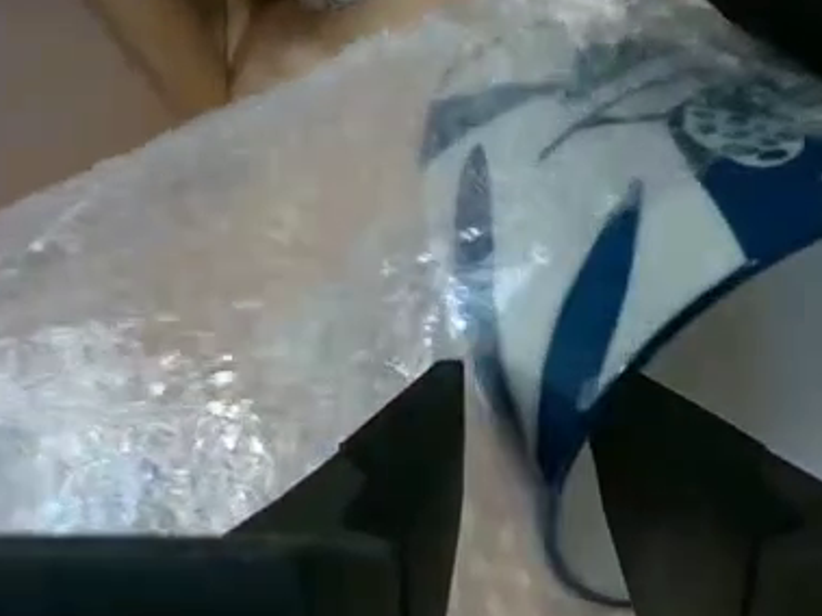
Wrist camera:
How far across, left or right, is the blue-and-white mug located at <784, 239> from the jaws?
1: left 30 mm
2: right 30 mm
2
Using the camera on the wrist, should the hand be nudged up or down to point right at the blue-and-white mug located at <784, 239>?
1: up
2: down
1
